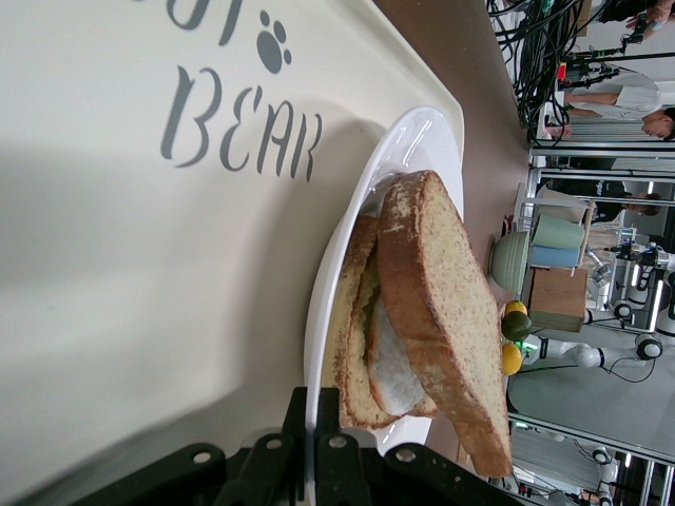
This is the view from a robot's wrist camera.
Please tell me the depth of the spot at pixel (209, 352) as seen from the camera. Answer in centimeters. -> approximately 13.6 cm
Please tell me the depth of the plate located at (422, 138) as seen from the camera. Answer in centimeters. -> approximately 22.6 cm
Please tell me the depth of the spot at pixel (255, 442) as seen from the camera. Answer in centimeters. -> approximately 11.8 cm
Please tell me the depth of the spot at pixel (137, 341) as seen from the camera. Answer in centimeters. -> approximately 11.1 cm
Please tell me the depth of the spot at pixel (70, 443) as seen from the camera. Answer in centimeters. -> approximately 9.7 cm
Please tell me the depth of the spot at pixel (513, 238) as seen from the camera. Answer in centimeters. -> approximately 72.5 cm
